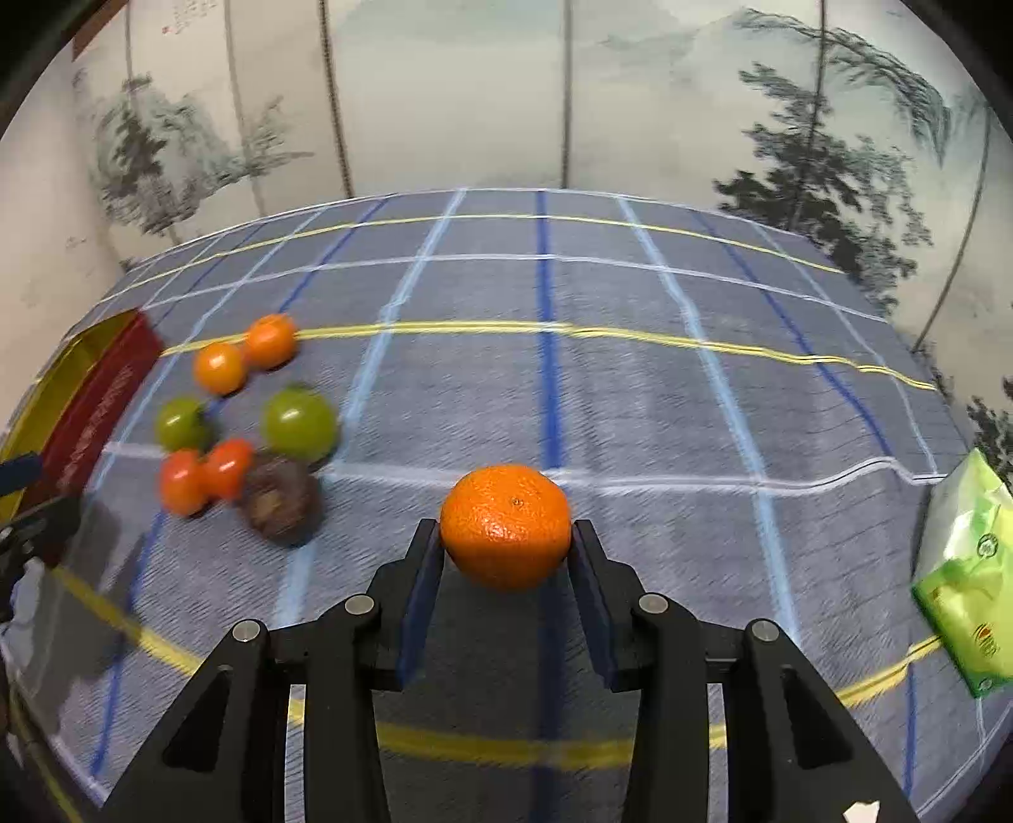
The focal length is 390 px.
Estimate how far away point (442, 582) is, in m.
0.137
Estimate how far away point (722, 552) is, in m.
0.138
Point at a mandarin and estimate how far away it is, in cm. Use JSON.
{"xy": [507, 526], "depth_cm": 10.0}
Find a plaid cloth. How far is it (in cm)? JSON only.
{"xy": [634, 393], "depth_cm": 19.7}
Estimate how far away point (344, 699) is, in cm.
4.9
